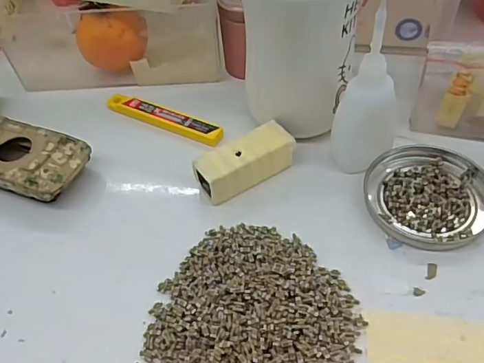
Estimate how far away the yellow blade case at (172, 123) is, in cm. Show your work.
Opposite edges: (109, 98), (221, 138)
Actual span: about 9.3 cm
Apparent span = sqrt((221 - 109)^2 + (138 - 98)^2) = 119 px
Focal length: about 480 px
Distance = focal length * actual span / apparent span = 480 * 9.3 / 119 = 37.5 cm
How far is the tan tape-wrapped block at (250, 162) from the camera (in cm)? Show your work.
Opposite edges: (200, 185), (292, 136)
Actual span: about 7.1 cm
Apparent span = sqrt((292 - 200)^2 + (185 - 136)^2) = 104 px
Distance = focal length * actual span / apparent span = 480 * 7.1 / 104 = 32.8 cm
